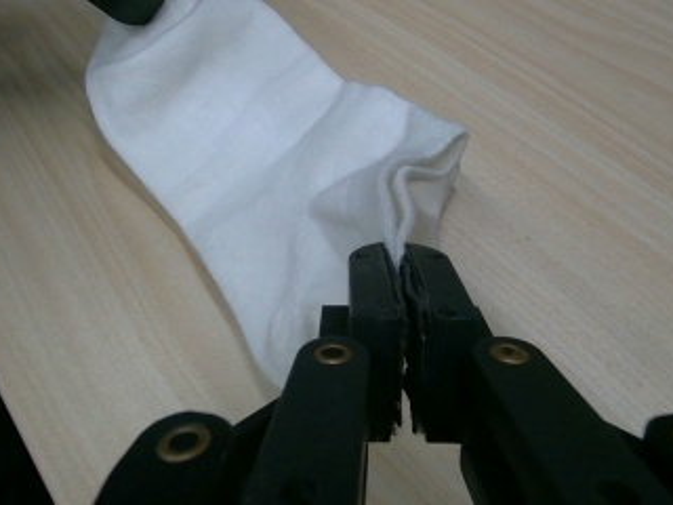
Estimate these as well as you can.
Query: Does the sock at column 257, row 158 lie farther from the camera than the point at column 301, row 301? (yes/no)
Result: Yes
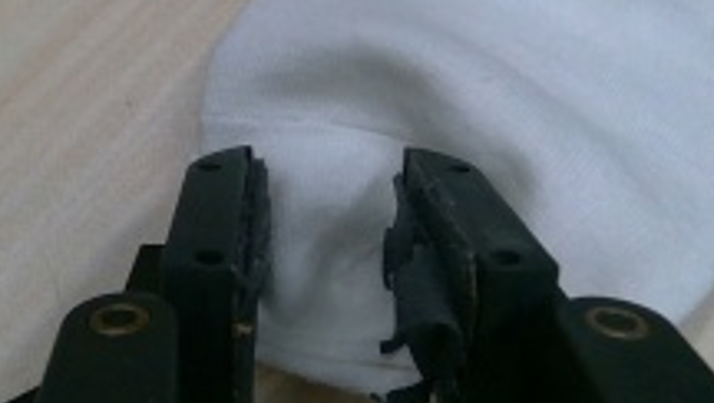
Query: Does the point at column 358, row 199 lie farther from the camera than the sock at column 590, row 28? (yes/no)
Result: No
